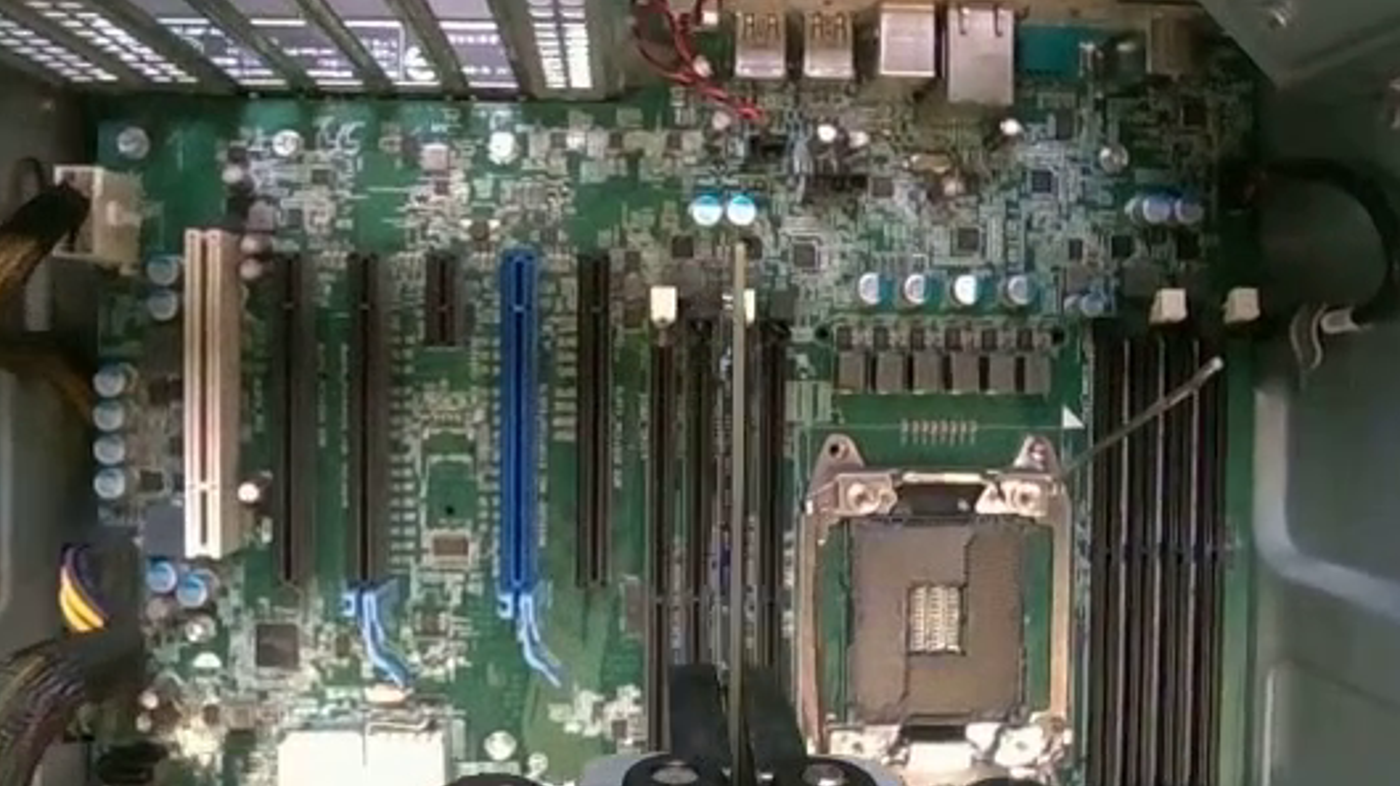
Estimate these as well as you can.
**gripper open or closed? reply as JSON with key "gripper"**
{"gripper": "closed"}

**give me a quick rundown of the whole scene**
Looking down into a computer case at a green motherboard, with expansion slots on the left, an empty CPU socket in a metal frame at lower right, and banks of black memory slots on both sides of it. Black gripper fingers come in from the bottom edge with a thin, upright strip between them. Cables run along the left and right sides of the case.

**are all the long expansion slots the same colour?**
No, they come in different colours, including blue, off-white and black.

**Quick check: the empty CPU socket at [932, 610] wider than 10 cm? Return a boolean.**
false

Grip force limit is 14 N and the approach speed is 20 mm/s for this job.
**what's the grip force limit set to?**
The grip force limit is 14 N.

